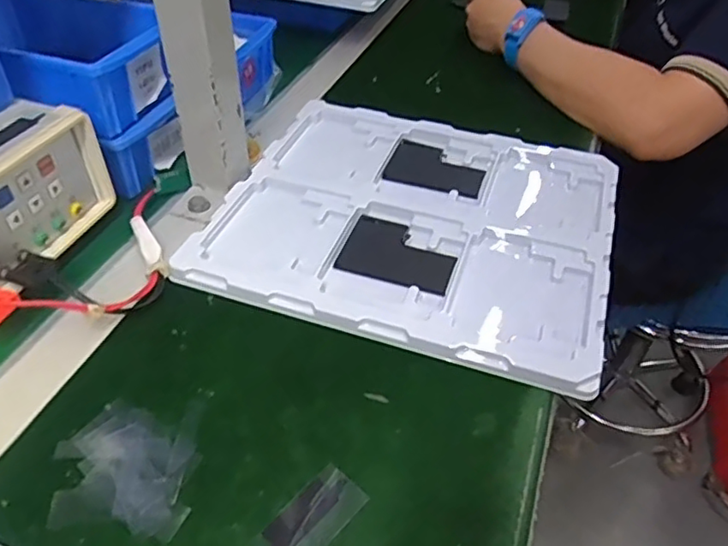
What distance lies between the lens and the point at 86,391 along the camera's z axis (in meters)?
0.385

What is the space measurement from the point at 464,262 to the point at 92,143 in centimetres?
30.1

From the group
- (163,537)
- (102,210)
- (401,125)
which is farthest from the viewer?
(401,125)

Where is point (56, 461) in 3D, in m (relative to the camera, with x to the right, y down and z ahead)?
(-0.181, 0.111, 0.352)

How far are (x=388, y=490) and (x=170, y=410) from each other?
0.479ft

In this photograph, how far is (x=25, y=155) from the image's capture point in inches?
16.24

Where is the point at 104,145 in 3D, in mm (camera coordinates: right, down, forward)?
(-207, -102, 478)

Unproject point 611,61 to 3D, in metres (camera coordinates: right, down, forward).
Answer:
(0.251, -0.215, 0.607)

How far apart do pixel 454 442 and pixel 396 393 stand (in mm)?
48

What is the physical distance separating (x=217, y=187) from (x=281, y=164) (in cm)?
6.4

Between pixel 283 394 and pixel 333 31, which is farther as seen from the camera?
pixel 333 31

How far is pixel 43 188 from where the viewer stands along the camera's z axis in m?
0.434

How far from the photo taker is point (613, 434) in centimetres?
109.2

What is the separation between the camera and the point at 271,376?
1.312ft

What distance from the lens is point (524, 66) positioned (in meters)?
0.689

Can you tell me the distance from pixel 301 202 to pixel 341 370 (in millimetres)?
182

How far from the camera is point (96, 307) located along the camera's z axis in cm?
40.8

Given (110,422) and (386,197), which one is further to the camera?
(386,197)

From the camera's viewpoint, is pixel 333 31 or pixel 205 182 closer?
pixel 205 182

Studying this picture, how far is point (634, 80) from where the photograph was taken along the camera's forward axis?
587mm

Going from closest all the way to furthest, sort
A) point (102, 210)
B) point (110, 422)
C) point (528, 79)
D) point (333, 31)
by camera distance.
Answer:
point (110, 422)
point (102, 210)
point (528, 79)
point (333, 31)

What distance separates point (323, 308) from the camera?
43.0 centimetres
